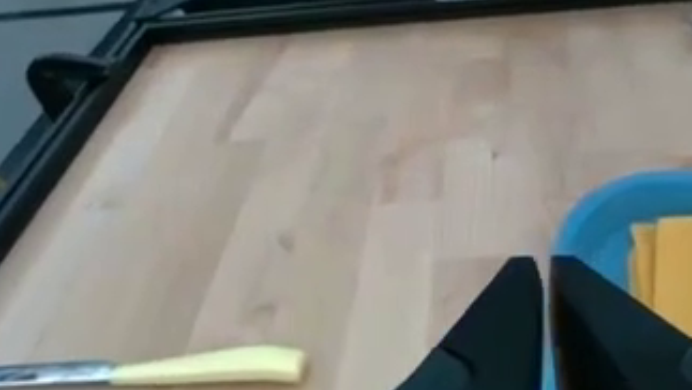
1. Depth reading at the spot at x=146, y=125, in millimeters?
598 mm
2. Depth reading at the spot at x=157, y=123, in millimeters?
598 mm
3. Depth reading at the spot at x=3, y=247, in millimeters?
519 mm
